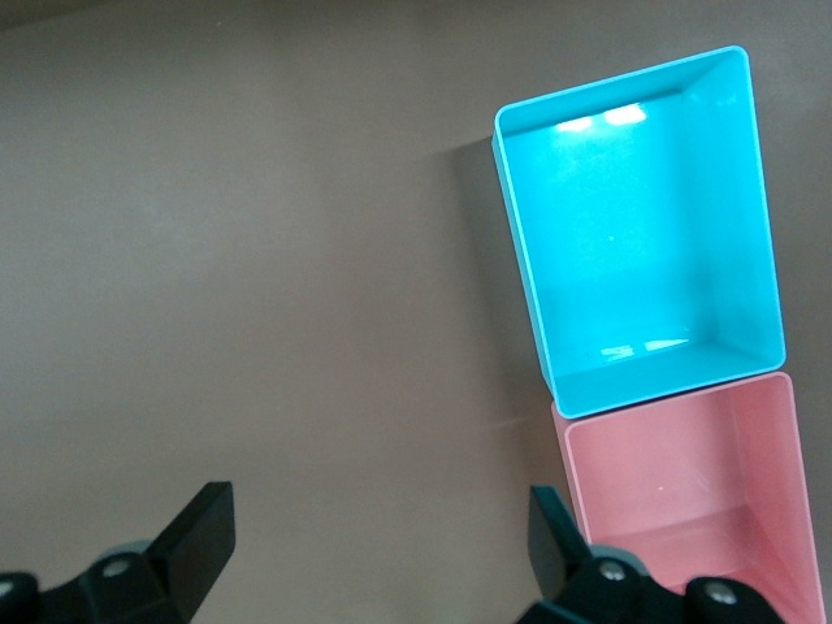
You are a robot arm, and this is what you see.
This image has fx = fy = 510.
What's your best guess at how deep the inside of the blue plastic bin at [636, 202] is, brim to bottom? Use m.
0.10
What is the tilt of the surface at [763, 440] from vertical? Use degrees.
7
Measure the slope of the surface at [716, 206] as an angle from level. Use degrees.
84
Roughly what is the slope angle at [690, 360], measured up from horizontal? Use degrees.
85
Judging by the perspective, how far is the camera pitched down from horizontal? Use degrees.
80
